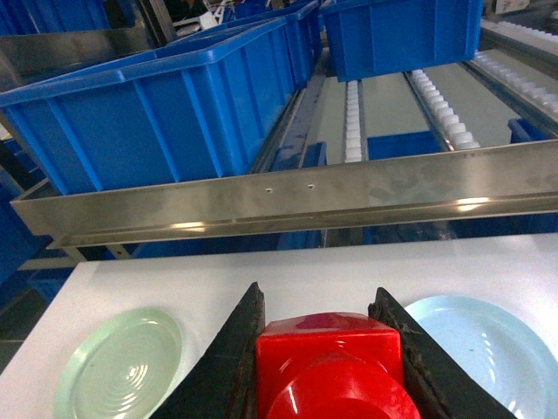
Camera-to-point (116,375) range in m? Just the number.
Answer: 0.473
Depth reading at point (520,48) in m? Just the number.
Answer: 0.781
Estimate the distance between the camera and point (255,134). [m] Just the number.
Answer: 0.532
does the camera sit more than 0.2 meters from point (102,228)
Reply YES or NO.
Answer: YES
